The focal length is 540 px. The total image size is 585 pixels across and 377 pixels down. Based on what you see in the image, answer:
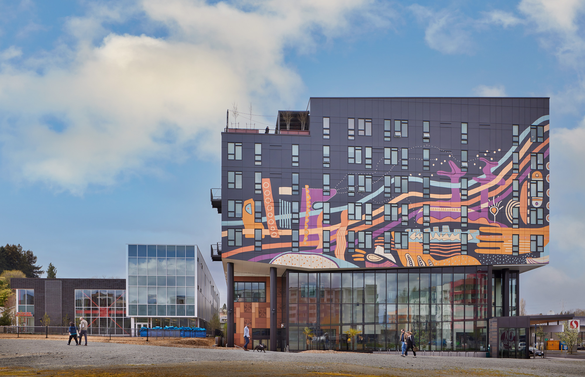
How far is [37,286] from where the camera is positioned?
222 feet

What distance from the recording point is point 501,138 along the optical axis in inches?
2153

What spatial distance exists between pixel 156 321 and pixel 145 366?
40216mm

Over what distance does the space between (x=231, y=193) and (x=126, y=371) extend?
1283 inches

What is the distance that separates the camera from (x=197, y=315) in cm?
6078

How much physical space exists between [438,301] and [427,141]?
15711 millimetres

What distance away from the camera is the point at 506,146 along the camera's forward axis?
5453 centimetres

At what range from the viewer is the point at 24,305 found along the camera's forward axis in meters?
68.1

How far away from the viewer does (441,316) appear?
52.5 metres

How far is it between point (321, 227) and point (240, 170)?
941cm

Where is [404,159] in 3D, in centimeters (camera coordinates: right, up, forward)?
(1101, 285, 5344)

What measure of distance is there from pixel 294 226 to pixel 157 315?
65.8 feet

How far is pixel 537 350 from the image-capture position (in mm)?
56031

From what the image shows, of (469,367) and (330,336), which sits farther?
(330,336)

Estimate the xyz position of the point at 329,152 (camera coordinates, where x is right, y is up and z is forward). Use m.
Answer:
(3.63, 3.47, 52.78)

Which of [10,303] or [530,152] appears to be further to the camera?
[10,303]

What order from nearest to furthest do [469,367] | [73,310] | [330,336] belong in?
[469,367], [330,336], [73,310]

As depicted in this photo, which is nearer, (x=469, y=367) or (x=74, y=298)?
(x=469, y=367)

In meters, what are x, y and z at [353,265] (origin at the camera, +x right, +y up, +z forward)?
(5.80, -7.32, 51.88)

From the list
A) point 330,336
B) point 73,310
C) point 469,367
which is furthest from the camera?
point 73,310

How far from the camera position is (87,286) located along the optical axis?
64812 millimetres

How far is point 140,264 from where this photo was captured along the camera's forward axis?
5978 centimetres

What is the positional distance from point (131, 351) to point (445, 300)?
33.2 meters
